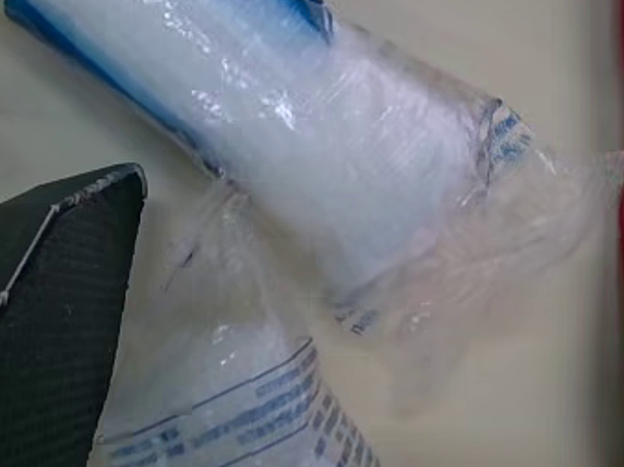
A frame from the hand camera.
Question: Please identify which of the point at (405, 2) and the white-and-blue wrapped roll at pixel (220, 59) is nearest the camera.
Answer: the white-and-blue wrapped roll at pixel (220, 59)

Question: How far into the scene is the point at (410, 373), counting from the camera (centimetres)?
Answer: Maybe 11.4 centimetres.

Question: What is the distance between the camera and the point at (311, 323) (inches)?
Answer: Approximately 4.3 inches.

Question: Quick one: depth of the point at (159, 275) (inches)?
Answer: Looks like 4.1 inches.

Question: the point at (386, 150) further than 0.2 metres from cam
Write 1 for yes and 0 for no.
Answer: 0

